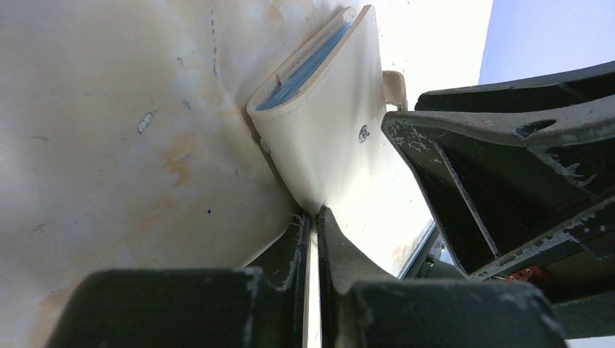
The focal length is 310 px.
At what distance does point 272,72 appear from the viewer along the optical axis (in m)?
0.12

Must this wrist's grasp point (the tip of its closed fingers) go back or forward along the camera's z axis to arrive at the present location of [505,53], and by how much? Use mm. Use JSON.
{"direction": "forward", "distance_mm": 362}

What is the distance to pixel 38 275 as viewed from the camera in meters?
0.07

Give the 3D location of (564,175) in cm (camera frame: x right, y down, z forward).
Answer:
(6.4, 0.0, 7.9)

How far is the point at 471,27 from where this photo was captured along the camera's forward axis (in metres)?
0.36

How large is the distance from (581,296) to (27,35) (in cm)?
14.2

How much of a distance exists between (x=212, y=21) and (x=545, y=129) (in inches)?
3.70

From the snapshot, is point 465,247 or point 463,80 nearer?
point 465,247

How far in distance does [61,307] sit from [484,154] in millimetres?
130

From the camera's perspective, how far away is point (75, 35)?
6.5 centimetres

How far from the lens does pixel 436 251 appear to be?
444mm

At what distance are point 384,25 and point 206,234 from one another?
5.94 inches

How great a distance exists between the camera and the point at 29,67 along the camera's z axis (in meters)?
0.06

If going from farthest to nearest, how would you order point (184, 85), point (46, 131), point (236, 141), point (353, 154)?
point (353, 154)
point (236, 141)
point (184, 85)
point (46, 131)

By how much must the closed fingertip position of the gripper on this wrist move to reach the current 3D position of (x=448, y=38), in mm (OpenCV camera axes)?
(129, -148, 146)

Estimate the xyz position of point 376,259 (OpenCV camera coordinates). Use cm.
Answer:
(5.4, 7.2, 26.5)

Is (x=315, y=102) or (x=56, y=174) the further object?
(x=315, y=102)

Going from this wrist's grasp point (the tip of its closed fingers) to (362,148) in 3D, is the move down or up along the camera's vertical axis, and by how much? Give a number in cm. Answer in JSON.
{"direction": "up", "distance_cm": 3.2}

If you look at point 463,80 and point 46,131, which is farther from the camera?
point 463,80

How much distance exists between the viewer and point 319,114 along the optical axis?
0.374 feet

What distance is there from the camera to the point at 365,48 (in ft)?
0.42

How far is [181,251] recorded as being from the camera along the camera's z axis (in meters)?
0.10

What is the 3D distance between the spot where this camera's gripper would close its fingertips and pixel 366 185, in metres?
0.04

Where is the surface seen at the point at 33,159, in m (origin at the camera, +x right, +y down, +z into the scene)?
(-0.058, -0.003, 0.064)

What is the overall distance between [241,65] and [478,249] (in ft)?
0.37

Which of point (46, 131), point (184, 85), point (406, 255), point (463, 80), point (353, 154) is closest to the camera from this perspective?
point (46, 131)
